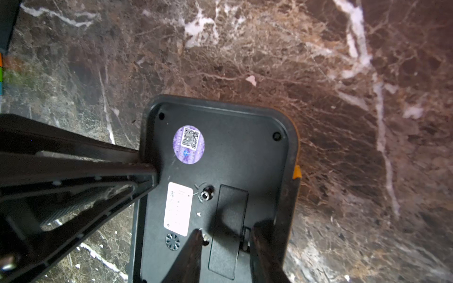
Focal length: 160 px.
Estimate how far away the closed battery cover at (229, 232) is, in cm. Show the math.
Physical size ≈ 1.7 cm
Edges: (214, 230), (241, 234)
Size in the image = √((241 − 214)² + (234 − 230)²) = 27 px
Depth = focal length × physical size / size in the image = 160 × 1.7 / 27 = 10.1 cm
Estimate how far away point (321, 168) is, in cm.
11.3
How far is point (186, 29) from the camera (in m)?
0.137
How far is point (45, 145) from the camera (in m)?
0.088
